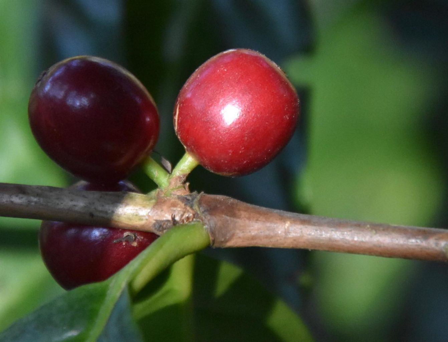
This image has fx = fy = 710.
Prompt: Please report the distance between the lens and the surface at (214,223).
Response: 7.5 cm.

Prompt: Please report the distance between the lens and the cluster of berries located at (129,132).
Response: 7.9 cm.

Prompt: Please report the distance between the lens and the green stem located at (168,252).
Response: 7.0 cm.

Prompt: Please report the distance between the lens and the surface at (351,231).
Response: 7.5 cm.

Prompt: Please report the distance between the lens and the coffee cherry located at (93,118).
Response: 7.7 cm.

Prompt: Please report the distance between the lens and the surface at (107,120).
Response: 7.7 cm.

